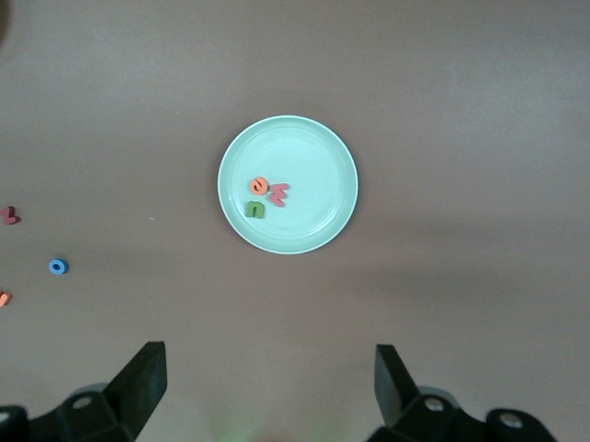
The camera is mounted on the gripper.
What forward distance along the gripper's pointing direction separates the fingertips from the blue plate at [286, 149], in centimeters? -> 36 cm ahead.
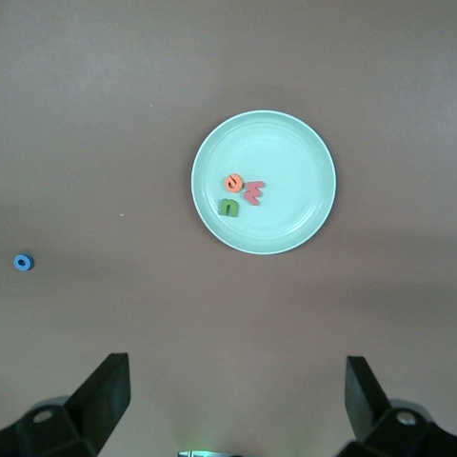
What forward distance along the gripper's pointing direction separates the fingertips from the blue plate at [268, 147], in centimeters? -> 37 cm ahead.
